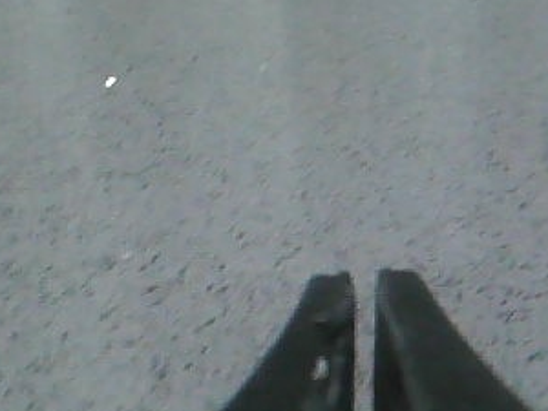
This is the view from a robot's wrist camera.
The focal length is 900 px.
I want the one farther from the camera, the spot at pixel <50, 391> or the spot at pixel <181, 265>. spot at pixel <181, 265>
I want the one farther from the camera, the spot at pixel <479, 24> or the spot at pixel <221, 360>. spot at pixel <479, 24>
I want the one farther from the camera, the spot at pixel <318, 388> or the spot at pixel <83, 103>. spot at pixel <83, 103>
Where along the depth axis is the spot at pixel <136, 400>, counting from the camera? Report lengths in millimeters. 238
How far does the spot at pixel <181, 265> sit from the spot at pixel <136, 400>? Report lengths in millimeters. 61
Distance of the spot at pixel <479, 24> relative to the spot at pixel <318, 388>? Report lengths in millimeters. 434
